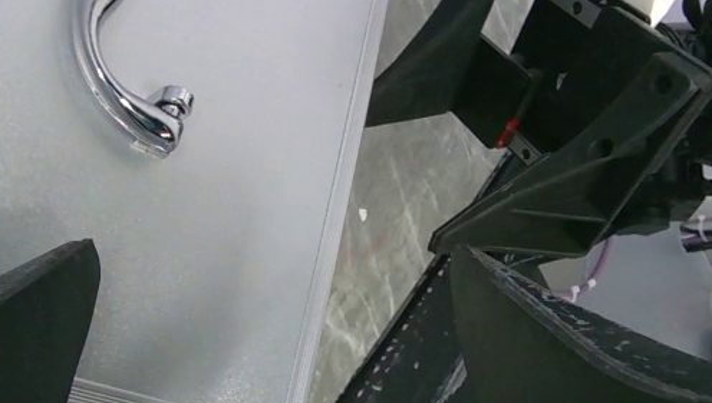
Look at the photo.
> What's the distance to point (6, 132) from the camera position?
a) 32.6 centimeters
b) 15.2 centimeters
b
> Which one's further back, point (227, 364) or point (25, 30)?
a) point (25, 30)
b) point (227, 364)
b
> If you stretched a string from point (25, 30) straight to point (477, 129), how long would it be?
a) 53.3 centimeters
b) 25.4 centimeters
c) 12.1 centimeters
b
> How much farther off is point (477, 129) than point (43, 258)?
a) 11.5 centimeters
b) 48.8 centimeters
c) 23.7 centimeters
c
